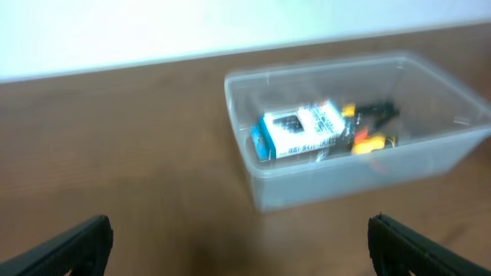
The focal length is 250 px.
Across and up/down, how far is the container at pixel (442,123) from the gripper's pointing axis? 27.8 centimetres to the right / 6.4 centimetres down.
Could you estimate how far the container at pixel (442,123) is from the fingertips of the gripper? 38.2 centimetres.
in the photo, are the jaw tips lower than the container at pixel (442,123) Yes.
